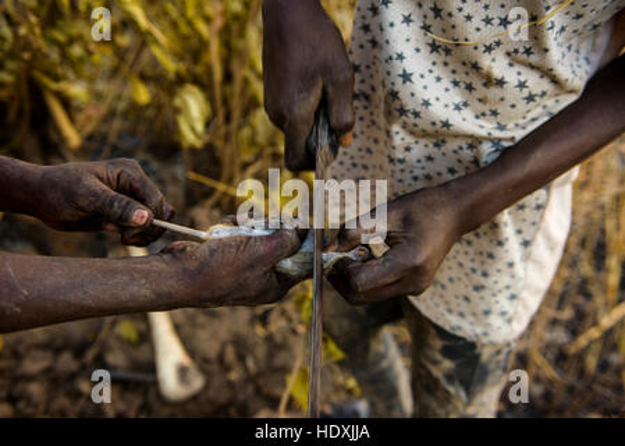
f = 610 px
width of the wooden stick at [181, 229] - 8 millimeters
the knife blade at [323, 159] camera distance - 644 millimeters
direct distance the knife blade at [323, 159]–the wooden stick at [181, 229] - 163 millimeters
